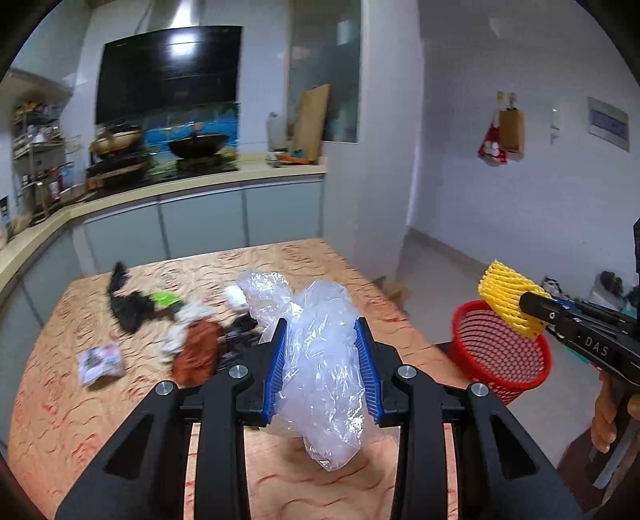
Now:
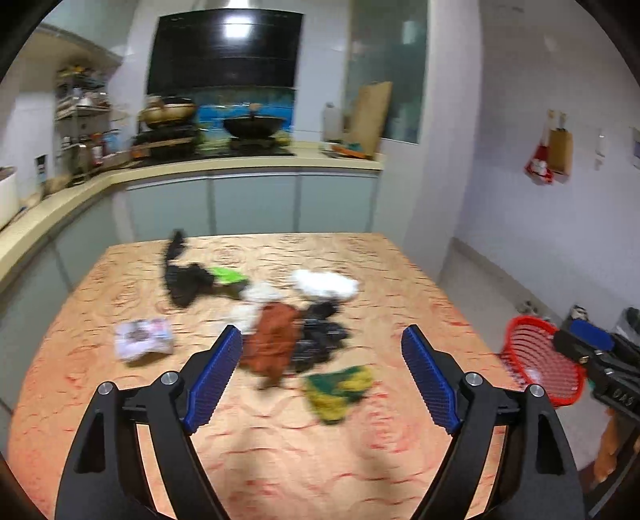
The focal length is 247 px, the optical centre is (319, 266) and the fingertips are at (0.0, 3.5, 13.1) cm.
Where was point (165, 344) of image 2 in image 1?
[114, 367]
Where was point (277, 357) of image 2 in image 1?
[197, 370]
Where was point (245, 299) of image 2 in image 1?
[179, 320]
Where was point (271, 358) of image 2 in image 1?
[192, 371]
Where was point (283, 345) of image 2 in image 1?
[205, 359]
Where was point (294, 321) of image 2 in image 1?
[218, 335]
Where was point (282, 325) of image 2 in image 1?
[204, 341]
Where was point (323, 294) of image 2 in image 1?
[249, 306]
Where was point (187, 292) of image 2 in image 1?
[131, 319]
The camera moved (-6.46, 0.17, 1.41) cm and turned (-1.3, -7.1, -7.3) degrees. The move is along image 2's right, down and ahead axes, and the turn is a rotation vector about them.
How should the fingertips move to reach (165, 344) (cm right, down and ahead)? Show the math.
Same point in image 1: (114, 367)
Lens distortion: too large to triangulate
Depth by eye ~ 22.0 cm
Right of the camera ~ -16.6 cm
Down from the camera ~ 8.4 cm
From the fingertips = (right, down, depth) - fingertips = (-16.6, 8.4, 22.0) - (0.0, 3.5, 13.1) = (-16.6, 4.9, 8.9) cm
Between the fingers? no
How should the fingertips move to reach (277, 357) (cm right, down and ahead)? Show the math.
Same point in image 1: (197, 370)
Lens distortion: too large to triangulate
Depth by eye ~ 20.7 cm
Right of the camera ~ -3.8 cm
Down from the camera ~ 8.2 cm
From the fingertips = (right, down, depth) - fingertips = (-3.8, 8.2, 20.7) - (0.0, 3.5, 13.1) = (-3.8, 4.7, 7.6) cm
Between the fingers? no
